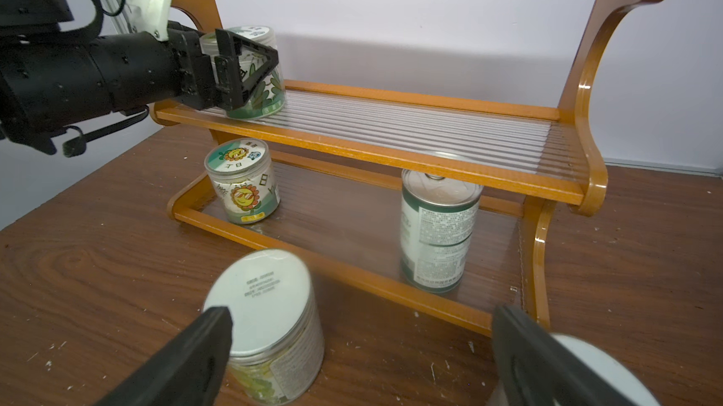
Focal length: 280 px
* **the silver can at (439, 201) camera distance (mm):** 251
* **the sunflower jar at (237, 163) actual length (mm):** 114
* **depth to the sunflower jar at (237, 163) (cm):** 36.7
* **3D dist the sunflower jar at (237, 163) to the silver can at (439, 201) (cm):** 25.5
